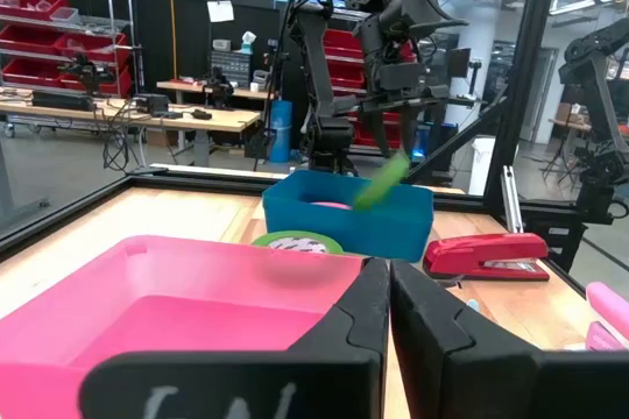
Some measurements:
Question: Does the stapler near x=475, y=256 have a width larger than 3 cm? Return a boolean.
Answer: True

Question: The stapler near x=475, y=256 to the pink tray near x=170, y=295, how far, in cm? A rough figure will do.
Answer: 37

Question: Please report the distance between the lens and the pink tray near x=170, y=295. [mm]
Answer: 403

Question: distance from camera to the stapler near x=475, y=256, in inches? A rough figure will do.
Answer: 20

